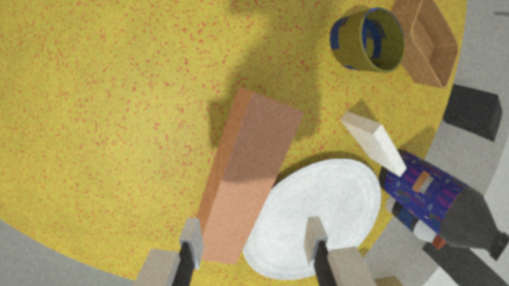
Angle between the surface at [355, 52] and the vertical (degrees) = 0
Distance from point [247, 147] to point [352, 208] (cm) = 21.1
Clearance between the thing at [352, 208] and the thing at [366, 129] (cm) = 1.2
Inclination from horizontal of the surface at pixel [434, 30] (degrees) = 90
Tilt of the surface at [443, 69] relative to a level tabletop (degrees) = 90
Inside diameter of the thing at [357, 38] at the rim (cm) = 5.8
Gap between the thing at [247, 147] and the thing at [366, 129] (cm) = 7.7
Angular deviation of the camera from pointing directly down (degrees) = 22
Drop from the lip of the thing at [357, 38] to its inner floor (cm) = 4.7
